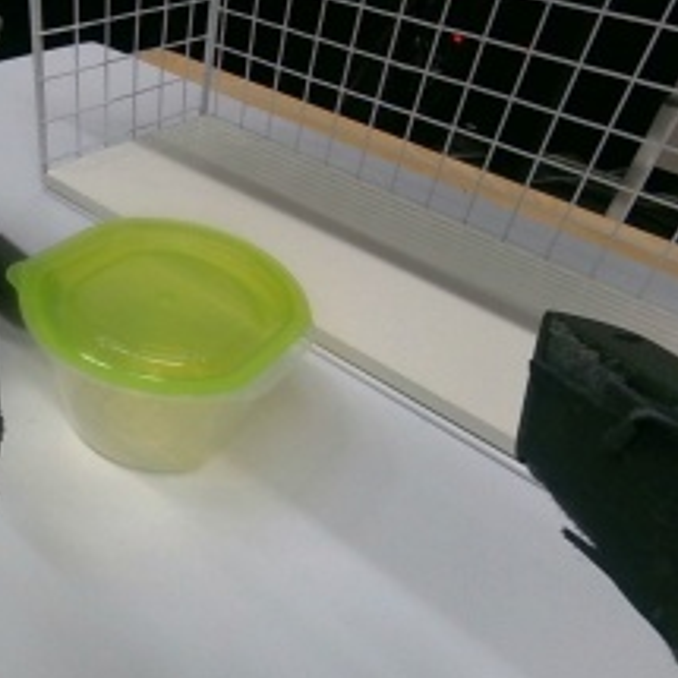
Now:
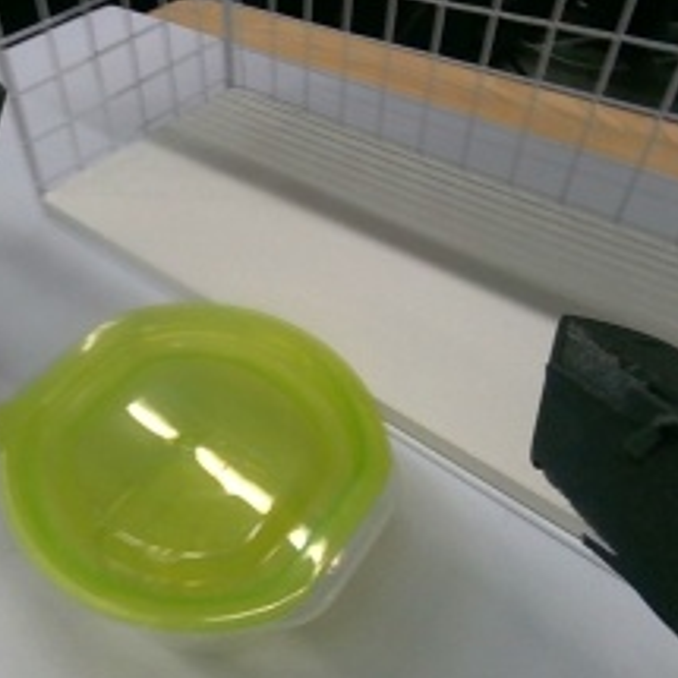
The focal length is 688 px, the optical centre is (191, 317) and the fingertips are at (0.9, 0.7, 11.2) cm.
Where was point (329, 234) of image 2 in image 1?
[288, 224]
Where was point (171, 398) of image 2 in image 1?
[154, 276]
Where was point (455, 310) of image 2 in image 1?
[384, 281]
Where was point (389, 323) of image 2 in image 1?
[332, 283]
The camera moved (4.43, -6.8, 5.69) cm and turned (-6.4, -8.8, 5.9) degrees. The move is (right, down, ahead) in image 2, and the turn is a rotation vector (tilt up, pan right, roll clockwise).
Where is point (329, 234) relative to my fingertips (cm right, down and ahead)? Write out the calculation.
In image 1: (288, 224)
Lens distortion: small
Corrected for the turn = (288, 224) rotated by (6.4, 8.8, -5.9) degrees = (388, 124)
Disparity in y = 124 - 234 = -110 px
Pixels from centre = 124 - 317 = -193 px
Depth = (focal length * move down - pixels from centre * move ahead) / disparity = (688 * (-6.8) - (-193) * 5.69) / (-110) = (-4678.4 - (-1098.17)) / (-110) = -3580.23 / (-110) = 32.5 cm
Right of the camera = (x - centre x) * depth / focal length = (329 - 191) * 32.5 / 688 = 6.5 cm
Down from the camera = (y - centre y) * depth / focal length = (234 - 317) * 32.5 / 688 = -3.9 cm
From the fingertips = (right, down, depth) - fingertips = (6.5, -3.9, 32.5) - (0.9, 0.7, 11.2) = (5.6, -4.6, 21.3) cm
Between the fingers? no
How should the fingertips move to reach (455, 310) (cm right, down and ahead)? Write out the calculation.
In image 1: (384, 281)
Lens distortion: small
Corrected for the turn = (384, 281) rotated by (6.4, 8.8, -5.9) degrees = (498, 172)
Disparity in y = 172 - 310 = -138 px
Pixels from centre = 172 - 317 = -145 px
Depth = (focal length * move down - pixels from centre * move ahead) / disparity = (688 * (-6.8) - (-145) * 5.69) / (-138) = (-4678.4 - (-825.05)) / (-138) = -3853.35 / (-138) = 27.9 cm
Right of the camera = (x - centre x) * depth / focal length = (455 - 191) * 27.9 / 688 = 10.7 cm
Down from the camera = (y - centre y) * depth / focal length = (310 - 317) * 27.9 / 688 = -0.3 cm
From the fingertips = (right, down, depth) - fingertips = (10.7, -0.3, 27.9) - (0.9, 0.7, 11.2) = (9.8, -1.0, 16.7) cm
Between the fingers? no
